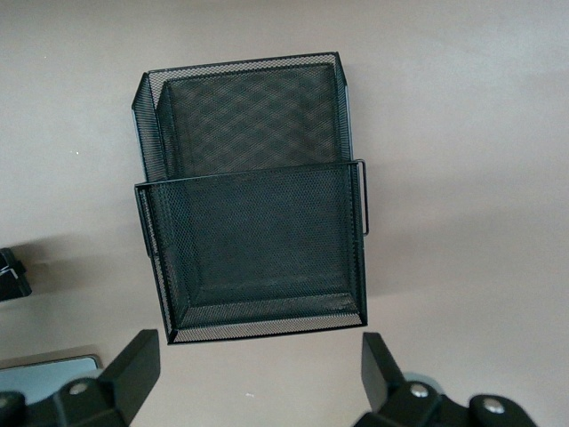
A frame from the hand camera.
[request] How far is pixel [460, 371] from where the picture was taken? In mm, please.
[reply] 601 millimeters
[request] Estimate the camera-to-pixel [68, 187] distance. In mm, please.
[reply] 528 millimeters
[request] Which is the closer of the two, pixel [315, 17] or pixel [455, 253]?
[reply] Pixel [315, 17]
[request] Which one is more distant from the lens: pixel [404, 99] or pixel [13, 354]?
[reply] Pixel [13, 354]
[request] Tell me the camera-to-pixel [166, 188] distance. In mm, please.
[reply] 422 millimeters
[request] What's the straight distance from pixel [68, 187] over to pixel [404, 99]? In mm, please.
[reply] 528 millimeters
